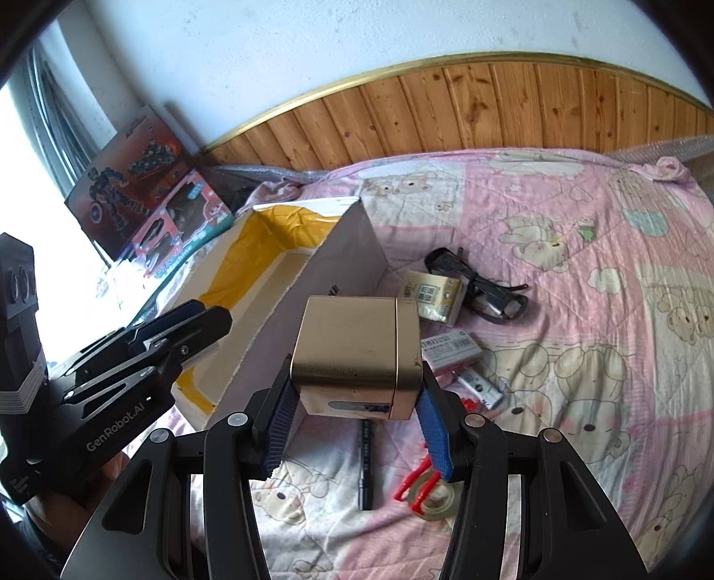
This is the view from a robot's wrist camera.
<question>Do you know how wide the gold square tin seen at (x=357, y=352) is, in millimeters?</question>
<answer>roughly 49 mm</answer>
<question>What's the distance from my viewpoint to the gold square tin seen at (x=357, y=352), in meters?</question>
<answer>roughly 0.104 m</answer>
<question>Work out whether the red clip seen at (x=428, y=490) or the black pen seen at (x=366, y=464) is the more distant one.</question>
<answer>the black pen</answer>
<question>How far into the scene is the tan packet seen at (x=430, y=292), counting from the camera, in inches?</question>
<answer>roughly 11.9 in</answer>
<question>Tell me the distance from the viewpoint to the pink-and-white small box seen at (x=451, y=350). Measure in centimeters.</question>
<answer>roughly 24.9 cm</answer>
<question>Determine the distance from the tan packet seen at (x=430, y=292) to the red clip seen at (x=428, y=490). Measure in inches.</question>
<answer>roughly 8.1 in</answer>
